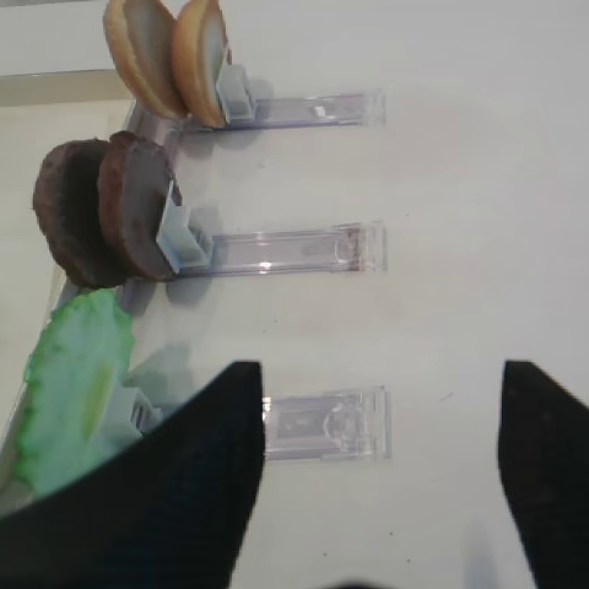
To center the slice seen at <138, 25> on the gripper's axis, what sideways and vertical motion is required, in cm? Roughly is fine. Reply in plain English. To center the slice seen at <138, 25> on the tool axis, the gripper moves 15 centimetres left and 7 centimetres up.
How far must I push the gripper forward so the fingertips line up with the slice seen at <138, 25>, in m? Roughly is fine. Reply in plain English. The fingertips would draw even with the slice seen at <138, 25> after a forward move of 0.31 metres.
